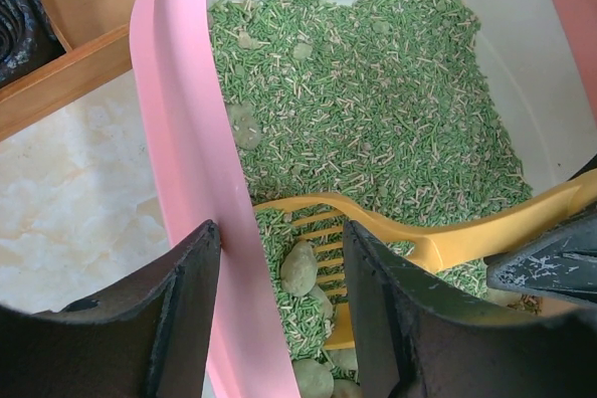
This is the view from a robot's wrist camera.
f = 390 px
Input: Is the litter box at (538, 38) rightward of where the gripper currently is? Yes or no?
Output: yes
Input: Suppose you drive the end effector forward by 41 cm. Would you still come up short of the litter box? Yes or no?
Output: no
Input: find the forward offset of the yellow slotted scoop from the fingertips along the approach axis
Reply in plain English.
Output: 2.0 cm in the pointing direction.
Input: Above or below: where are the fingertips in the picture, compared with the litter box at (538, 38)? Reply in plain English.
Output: The fingertips appear below the litter box at (538, 38) in the picture.
